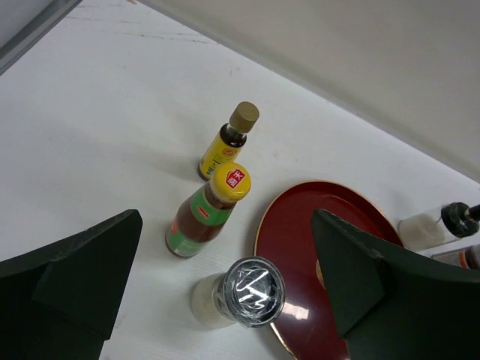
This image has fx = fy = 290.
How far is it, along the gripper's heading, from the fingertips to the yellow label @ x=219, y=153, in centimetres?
About 19.2 cm, forward only.
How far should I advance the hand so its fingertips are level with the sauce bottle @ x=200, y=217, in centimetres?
The sauce bottle @ x=200, y=217 is 6.8 cm ahead.
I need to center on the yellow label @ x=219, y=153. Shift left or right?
Looks like left.
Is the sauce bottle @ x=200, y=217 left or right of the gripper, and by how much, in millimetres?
Maybe 27 mm left.
